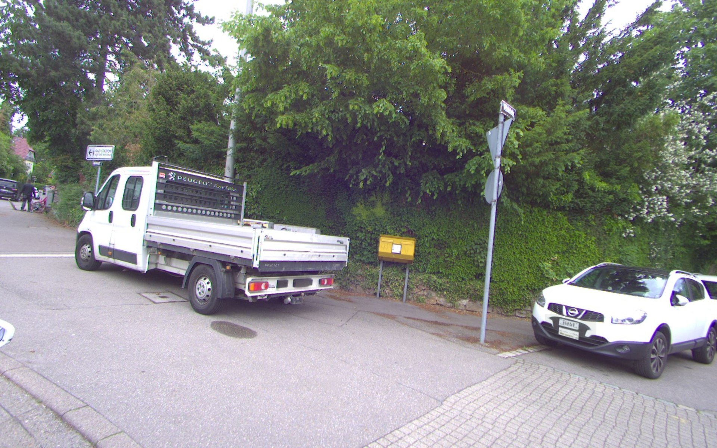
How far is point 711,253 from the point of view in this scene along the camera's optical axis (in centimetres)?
1367

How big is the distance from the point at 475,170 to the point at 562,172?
258 cm

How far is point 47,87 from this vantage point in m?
16.0

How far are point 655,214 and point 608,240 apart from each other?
1.94 m

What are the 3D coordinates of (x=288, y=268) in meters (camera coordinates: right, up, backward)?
(-1.04, -0.48, -5.34)

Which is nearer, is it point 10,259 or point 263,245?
point 263,245

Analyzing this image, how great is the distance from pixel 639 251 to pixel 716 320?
3548 millimetres

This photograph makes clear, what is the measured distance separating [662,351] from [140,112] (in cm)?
1523

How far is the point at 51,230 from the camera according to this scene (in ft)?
44.0

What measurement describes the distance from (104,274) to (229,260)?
13.6 feet

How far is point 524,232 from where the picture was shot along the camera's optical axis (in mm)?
8857

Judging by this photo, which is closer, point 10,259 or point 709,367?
point 709,367

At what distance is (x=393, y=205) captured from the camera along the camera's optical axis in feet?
29.5

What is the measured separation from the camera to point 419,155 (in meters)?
8.22

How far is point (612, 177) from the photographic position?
9.26m

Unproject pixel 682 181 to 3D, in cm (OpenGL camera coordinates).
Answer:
(839, 132, -959)

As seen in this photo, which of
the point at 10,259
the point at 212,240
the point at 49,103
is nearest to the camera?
the point at 212,240

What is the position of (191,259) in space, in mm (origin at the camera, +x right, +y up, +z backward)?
(-2834, -409, -6178)

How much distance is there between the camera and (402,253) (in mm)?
8615

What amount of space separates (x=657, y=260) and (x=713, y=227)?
2822 millimetres

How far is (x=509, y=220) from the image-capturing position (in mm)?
8838

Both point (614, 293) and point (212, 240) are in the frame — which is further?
point (614, 293)

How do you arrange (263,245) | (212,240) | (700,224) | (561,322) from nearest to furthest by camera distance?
(263,245) < (212,240) < (561,322) < (700,224)
